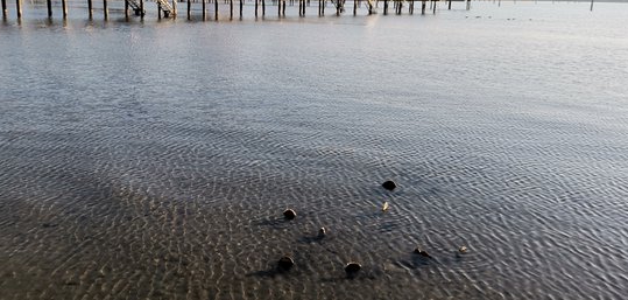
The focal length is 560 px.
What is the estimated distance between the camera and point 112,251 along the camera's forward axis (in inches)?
433

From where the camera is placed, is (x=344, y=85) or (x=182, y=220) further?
(x=344, y=85)

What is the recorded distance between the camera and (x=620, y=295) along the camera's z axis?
10527 millimetres

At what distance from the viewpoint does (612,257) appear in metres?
12.0

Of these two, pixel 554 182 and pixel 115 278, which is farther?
pixel 554 182

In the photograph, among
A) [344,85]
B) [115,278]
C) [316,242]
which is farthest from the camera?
[344,85]

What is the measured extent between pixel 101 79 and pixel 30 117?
8.15 metres

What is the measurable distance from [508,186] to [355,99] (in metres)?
11.4

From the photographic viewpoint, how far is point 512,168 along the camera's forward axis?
56.5 ft

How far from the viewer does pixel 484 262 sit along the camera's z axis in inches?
452

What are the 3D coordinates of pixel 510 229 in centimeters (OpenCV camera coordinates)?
(454, 183, 1301)

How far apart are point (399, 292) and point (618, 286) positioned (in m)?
4.29

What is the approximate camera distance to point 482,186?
15665 mm

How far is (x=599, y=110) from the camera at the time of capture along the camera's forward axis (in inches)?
1024

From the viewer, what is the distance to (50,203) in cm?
1302

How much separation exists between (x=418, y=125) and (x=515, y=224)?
8.76 meters

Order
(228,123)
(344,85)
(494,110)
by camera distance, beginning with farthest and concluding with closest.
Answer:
1. (344,85)
2. (494,110)
3. (228,123)

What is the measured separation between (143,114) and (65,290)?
12.5 m

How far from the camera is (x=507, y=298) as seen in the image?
33.7 ft

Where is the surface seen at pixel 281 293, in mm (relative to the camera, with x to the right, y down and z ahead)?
(-587, 2571, 9934)

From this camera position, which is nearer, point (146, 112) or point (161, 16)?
point (146, 112)

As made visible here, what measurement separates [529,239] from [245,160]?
8.22 metres

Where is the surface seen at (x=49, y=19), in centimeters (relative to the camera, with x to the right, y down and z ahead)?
(-3061, -1511, 6333)
